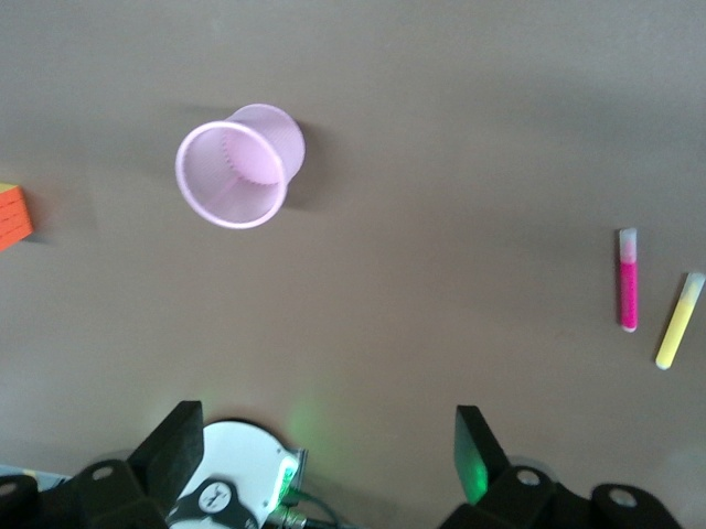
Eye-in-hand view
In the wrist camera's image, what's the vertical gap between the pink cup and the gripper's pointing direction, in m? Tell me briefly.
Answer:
Just 0.15 m up.
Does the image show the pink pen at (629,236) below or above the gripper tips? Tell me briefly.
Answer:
The pink pen at (629,236) appears above the gripper tips in the image.
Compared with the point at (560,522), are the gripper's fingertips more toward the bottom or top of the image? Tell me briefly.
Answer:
The gripper's fingertips are nearer the top of the image than the point at (560,522).
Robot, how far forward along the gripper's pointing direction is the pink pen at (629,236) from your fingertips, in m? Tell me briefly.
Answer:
0.28 m along the approach axis.
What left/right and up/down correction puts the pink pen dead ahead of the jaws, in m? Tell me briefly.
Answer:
0.29 m right and 0.07 m up.
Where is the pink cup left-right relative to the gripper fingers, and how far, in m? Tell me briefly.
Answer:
About 0.11 m left, I think.
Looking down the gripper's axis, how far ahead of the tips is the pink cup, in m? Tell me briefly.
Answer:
Roughly 0.28 m.
